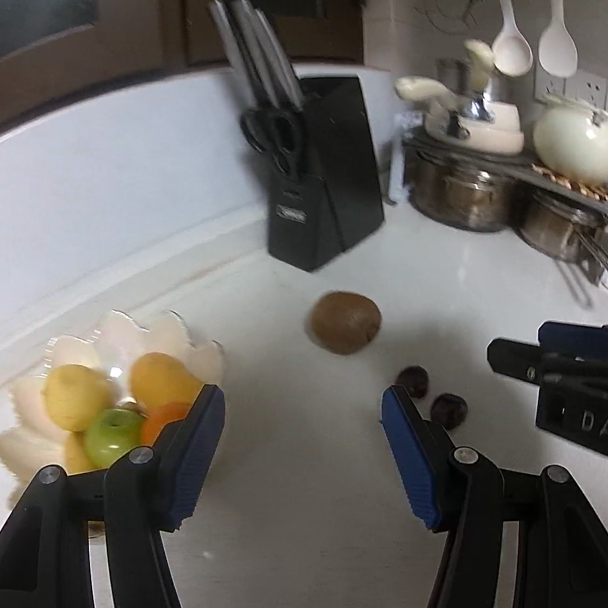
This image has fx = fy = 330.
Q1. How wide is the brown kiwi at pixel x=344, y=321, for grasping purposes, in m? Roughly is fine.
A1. 0.06

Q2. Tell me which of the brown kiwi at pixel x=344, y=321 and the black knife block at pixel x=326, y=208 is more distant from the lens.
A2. black knife block

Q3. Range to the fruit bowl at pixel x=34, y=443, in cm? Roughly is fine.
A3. 18

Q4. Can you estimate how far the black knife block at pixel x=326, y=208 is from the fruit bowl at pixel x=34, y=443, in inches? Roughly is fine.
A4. 15

